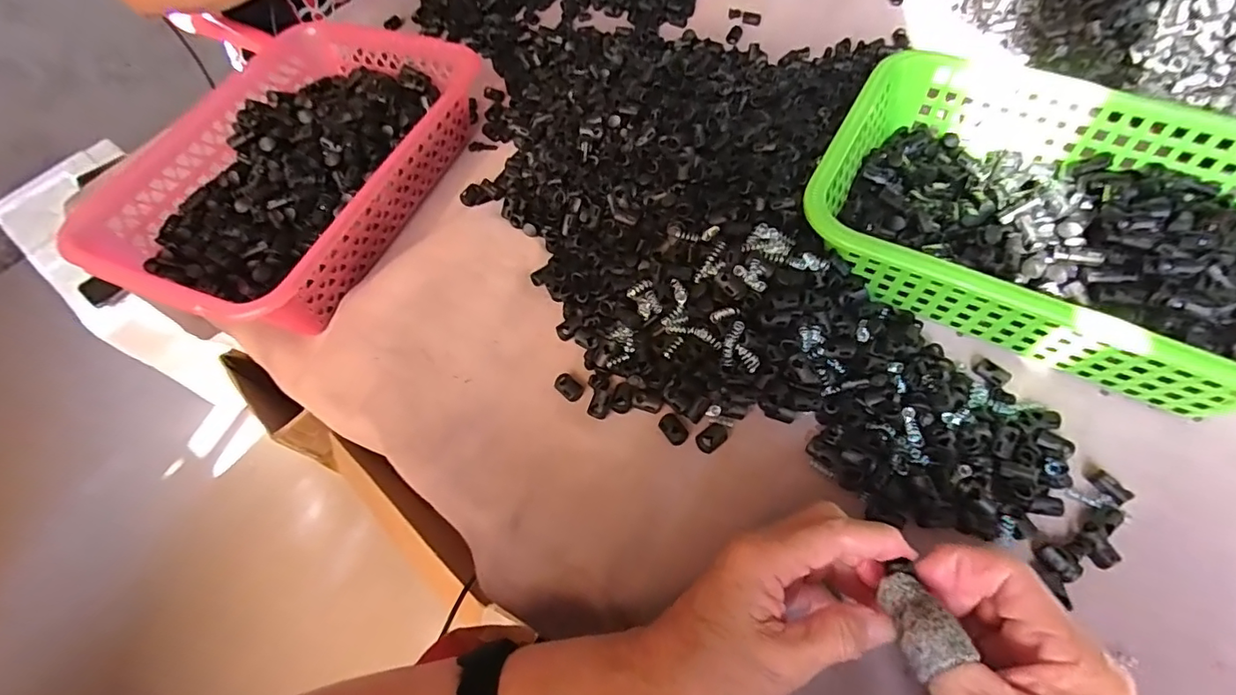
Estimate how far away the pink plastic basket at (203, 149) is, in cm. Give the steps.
Endpoints: (60, 250), (478, 59)
True span: about 38.9 cm
Apparent span = sqrt((478 - 60)^2 + (250 - 59)^2) = 460 px
Focal length: about 530 px
Distance = focal length * true span / apparent span = 530 * 38.9 / 460 = 44.8 cm
